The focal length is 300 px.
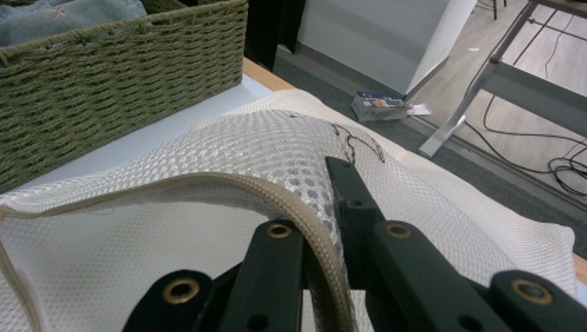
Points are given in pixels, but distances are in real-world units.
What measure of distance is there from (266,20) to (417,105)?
2.932 ft

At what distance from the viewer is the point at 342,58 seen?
5.491 ft

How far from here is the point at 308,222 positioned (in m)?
0.08

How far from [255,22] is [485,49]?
1886mm

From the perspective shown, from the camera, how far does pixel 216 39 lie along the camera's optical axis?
35.3 cm

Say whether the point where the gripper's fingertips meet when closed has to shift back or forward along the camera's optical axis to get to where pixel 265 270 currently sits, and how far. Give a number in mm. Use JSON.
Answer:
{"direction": "back", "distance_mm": 52}

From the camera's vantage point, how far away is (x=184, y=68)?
1.118 feet

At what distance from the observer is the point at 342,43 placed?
1.62 metres

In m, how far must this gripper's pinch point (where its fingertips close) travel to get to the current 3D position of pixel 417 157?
0.31

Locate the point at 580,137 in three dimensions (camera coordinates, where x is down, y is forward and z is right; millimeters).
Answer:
(-159, 1626, 1570)

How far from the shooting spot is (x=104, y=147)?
1.040 feet

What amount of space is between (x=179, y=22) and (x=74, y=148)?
0.536 ft

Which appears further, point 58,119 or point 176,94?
point 176,94

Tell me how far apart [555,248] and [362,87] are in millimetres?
1478

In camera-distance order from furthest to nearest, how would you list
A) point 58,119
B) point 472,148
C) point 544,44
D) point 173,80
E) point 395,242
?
1. point 544,44
2. point 472,148
3. point 173,80
4. point 58,119
5. point 395,242

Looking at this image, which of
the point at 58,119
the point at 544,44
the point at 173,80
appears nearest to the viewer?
the point at 58,119

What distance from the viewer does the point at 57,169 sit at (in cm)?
28.9

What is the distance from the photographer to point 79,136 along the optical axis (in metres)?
0.29

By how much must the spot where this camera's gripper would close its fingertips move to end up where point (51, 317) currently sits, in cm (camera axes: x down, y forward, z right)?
(9.0, 8.1, -16.5)

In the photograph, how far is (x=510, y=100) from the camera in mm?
1319

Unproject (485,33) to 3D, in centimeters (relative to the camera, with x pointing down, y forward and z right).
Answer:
(-112.2, 251.2, 162.6)

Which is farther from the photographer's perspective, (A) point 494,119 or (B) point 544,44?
(B) point 544,44

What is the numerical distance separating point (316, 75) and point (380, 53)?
0.35m

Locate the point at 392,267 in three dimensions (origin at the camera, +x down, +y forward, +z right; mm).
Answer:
(21, 61, 20)

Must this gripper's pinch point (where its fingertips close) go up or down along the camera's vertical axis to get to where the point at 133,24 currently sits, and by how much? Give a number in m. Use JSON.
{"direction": "up", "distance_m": 0.139}

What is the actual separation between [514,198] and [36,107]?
1.59m

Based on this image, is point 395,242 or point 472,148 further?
point 472,148
